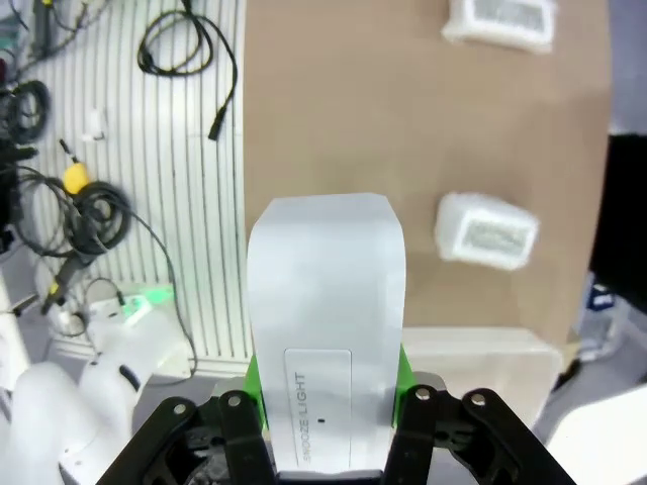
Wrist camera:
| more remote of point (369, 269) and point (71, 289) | point (71, 289) |
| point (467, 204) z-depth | 45.2 cm |
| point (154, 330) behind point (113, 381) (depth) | 16.5 cm |
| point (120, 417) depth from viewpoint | 49.2 cm |
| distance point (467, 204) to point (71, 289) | 84.4 cm |
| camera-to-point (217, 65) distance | 58.1 cm |
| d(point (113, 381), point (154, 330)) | 17.4 cm |
